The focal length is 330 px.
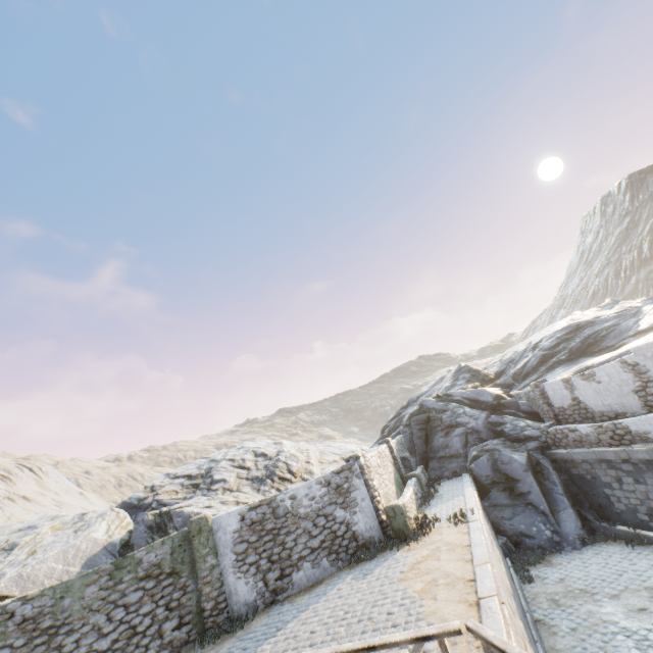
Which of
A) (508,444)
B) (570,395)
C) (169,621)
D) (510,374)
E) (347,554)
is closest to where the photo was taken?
(169,621)

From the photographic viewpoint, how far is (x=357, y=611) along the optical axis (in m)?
7.92

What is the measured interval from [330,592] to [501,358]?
30.3 m

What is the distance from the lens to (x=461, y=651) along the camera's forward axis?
5.38 m

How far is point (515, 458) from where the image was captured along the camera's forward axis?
16.1 meters

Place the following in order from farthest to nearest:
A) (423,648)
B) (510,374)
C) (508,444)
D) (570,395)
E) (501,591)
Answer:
(510,374) > (508,444) > (570,395) > (501,591) > (423,648)

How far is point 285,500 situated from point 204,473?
11.2 metres

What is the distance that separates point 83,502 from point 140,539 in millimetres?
63761

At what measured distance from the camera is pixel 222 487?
17609 millimetres

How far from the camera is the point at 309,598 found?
974cm

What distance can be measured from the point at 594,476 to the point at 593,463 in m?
0.60

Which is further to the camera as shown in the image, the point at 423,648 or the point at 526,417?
the point at 526,417

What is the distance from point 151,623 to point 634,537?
56.2ft

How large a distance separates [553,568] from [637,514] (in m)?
3.75

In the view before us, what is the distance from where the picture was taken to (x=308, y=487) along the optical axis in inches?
474

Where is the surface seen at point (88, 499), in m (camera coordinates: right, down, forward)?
(-45.33, 32.91, 62.12)

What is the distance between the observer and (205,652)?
8852mm

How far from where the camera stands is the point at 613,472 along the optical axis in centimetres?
1310

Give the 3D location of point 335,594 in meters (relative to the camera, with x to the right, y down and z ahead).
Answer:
(0.25, 7.67, 9.35)

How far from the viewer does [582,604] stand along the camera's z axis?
10328 mm

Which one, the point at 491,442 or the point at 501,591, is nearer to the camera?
the point at 501,591

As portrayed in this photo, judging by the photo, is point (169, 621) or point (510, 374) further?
point (510, 374)

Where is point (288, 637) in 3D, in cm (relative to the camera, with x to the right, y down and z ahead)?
(-93, 759, 798)
